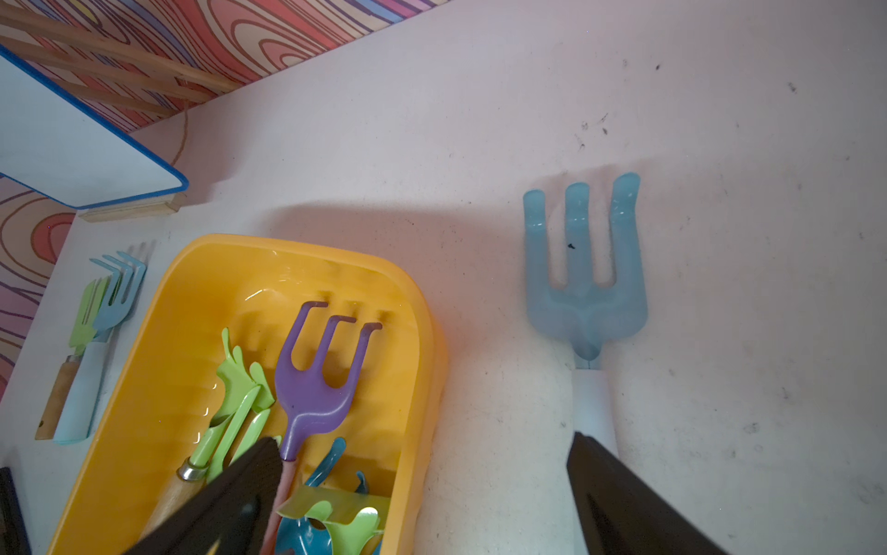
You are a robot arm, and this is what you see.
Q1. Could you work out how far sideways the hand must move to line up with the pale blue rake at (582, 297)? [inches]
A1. right by 3.6

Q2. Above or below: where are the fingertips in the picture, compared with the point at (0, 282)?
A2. below

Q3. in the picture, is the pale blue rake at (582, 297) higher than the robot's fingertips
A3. yes

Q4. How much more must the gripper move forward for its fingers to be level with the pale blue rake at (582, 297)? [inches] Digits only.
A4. 4.1

